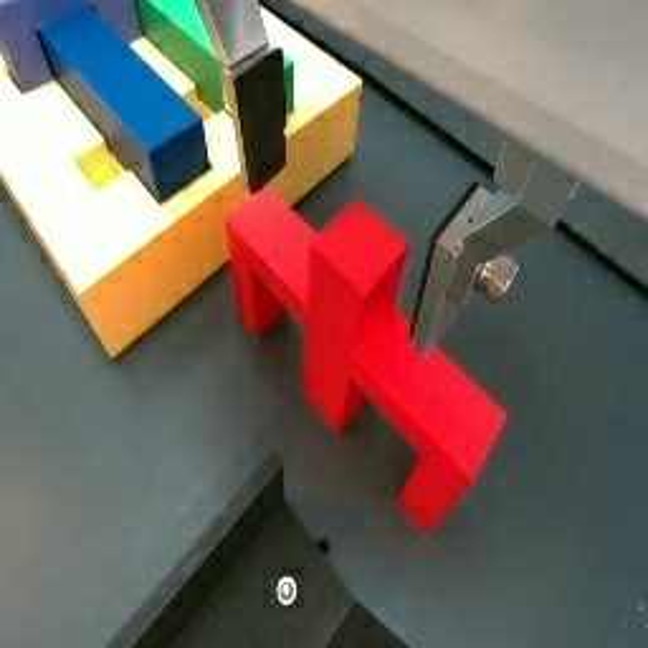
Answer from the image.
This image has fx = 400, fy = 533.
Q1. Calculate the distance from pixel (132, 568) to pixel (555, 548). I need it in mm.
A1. about 223 mm

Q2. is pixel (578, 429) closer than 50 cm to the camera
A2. yes

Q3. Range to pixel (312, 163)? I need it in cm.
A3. about 31 cm

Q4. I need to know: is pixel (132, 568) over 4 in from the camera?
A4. yes

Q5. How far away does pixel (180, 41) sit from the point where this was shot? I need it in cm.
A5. about 28 cm

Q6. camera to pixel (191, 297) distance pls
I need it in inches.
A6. about 11 in

